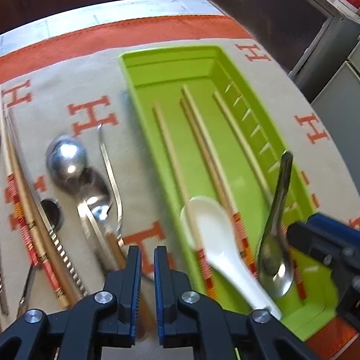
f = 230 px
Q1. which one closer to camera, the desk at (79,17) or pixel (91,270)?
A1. Pixel (91,270).

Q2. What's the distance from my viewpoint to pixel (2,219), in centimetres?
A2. 17.9 centimetres.

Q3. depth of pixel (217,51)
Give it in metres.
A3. 0.255 metres.

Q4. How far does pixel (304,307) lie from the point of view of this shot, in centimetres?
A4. 19.0 centimetres.

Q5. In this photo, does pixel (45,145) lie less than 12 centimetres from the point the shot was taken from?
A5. No.

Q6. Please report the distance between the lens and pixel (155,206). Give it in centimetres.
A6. 21.3 centimetres.

